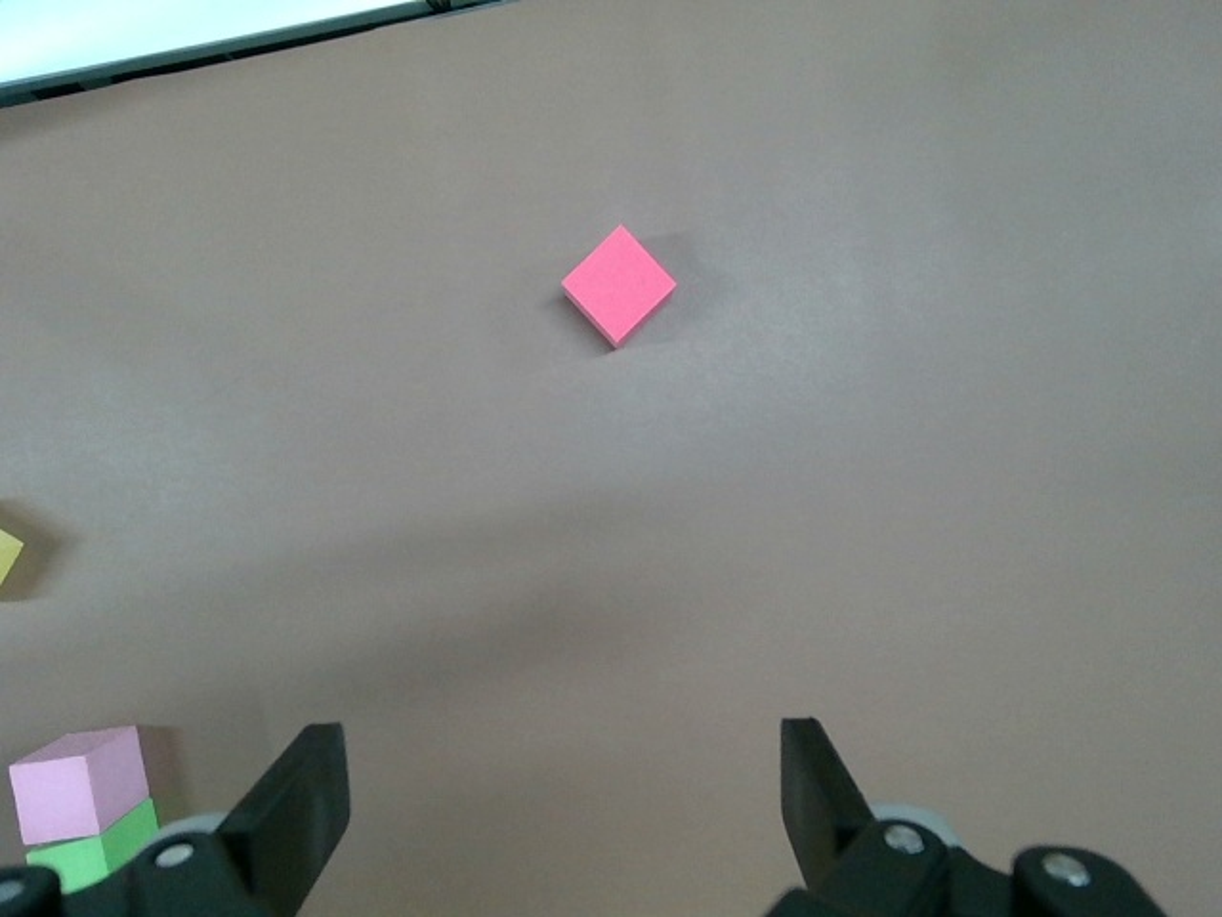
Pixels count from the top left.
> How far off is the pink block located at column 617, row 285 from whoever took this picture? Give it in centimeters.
Approximately 52.8 centimeters.
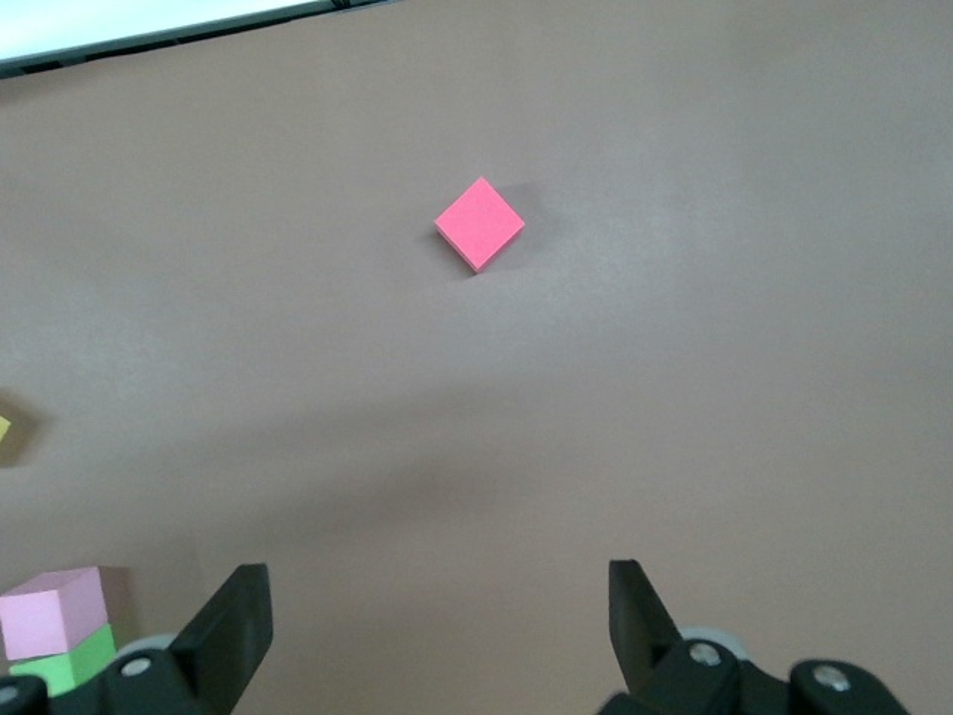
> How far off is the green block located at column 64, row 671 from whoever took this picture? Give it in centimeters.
Approximately 55.3 centimeters.
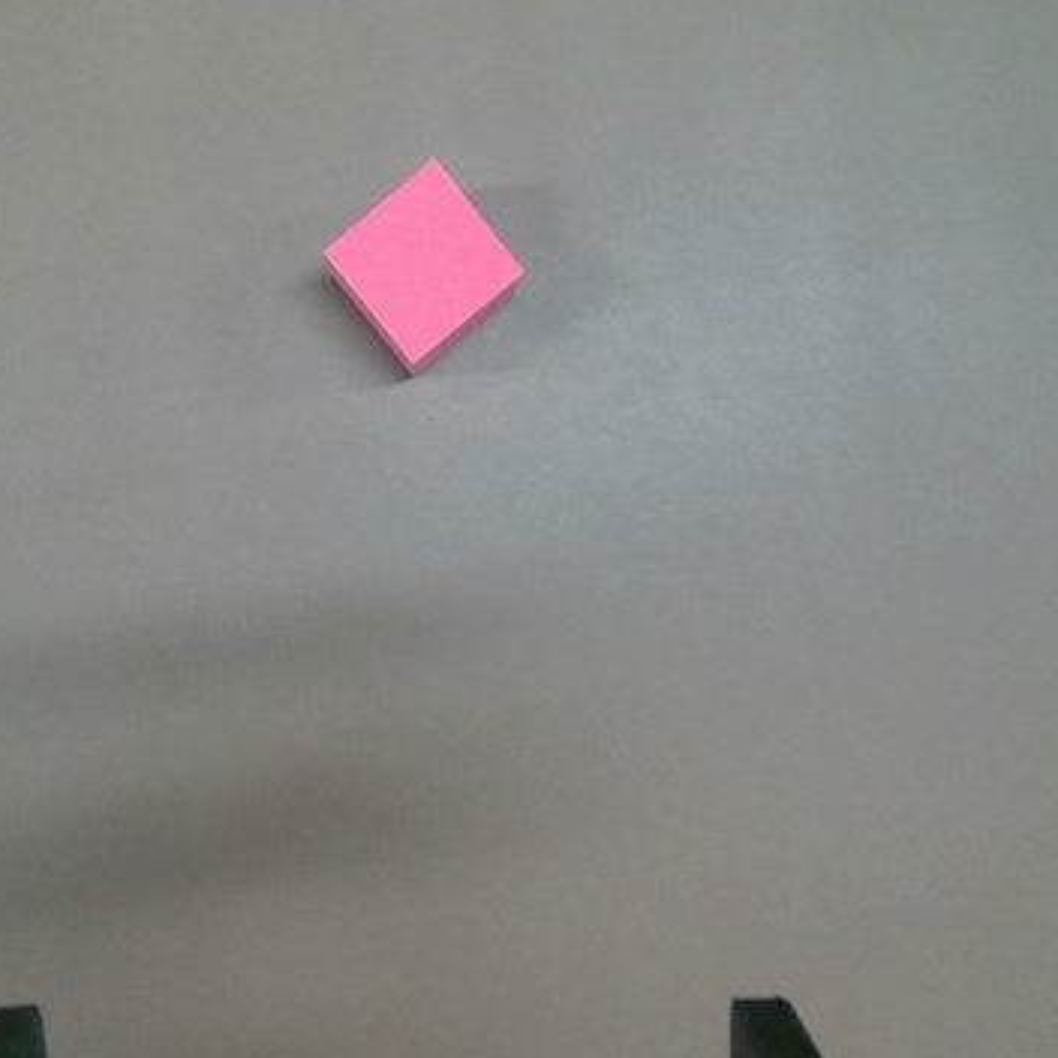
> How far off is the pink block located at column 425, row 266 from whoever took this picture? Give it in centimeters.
Approximately 47.7 centimeters.
